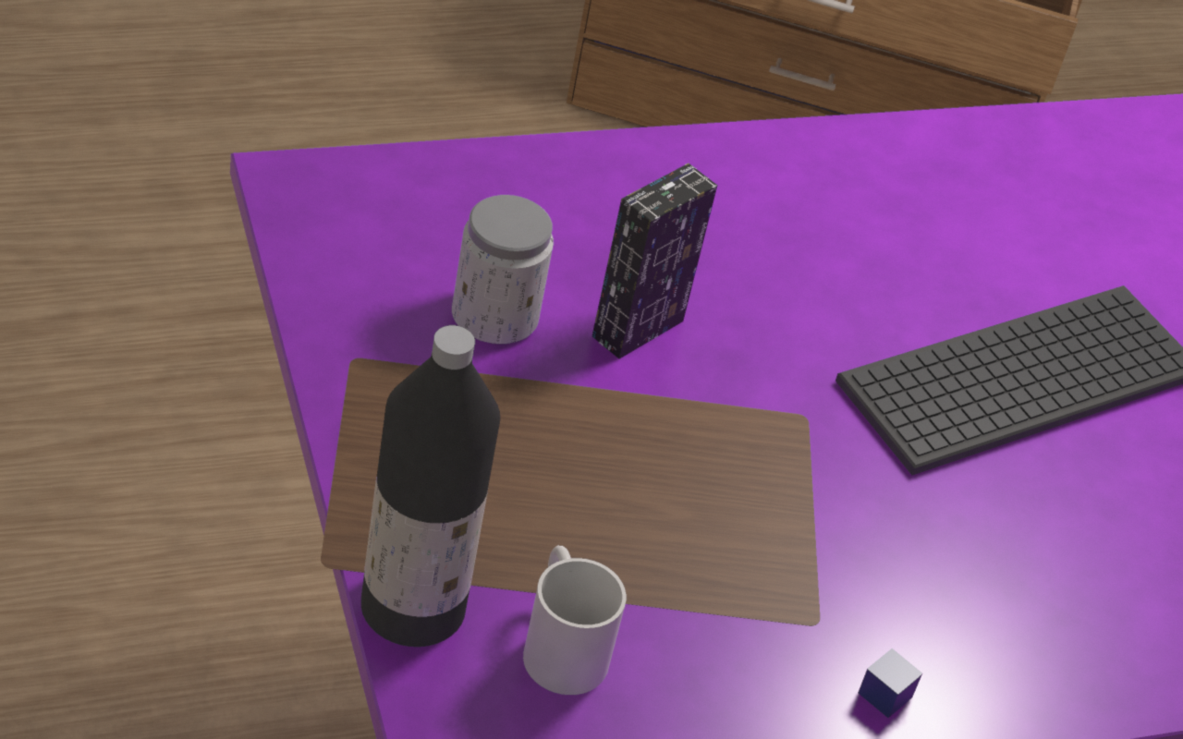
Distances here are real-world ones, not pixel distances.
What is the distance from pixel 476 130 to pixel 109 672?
1.270 metres

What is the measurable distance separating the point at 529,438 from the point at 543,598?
23.3 centimetres

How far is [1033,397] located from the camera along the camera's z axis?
215.4cm

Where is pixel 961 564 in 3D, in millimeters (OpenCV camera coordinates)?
(329, 174, 2010)

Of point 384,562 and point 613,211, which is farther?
point 613,211

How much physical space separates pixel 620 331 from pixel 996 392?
1.200ft

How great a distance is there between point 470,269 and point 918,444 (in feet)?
1.451

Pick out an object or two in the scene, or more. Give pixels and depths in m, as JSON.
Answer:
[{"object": "jar", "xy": [503, 269], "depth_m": 2.044}, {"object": "block", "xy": [890, 683], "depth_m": 1.859}]

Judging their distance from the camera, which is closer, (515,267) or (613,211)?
(515,267)

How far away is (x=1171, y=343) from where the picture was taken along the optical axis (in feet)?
7.351

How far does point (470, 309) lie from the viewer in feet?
6.862

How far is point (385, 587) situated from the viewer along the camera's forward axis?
181.2 centimetres

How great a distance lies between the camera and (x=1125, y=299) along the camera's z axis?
7.470 ft

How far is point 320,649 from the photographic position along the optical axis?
2996 millimetres

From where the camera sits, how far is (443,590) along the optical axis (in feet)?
5.931

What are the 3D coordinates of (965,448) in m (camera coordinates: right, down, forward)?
(0.347, 0.073, 2.095)

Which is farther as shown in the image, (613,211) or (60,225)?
(60,225)

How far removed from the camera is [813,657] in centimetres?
190.9
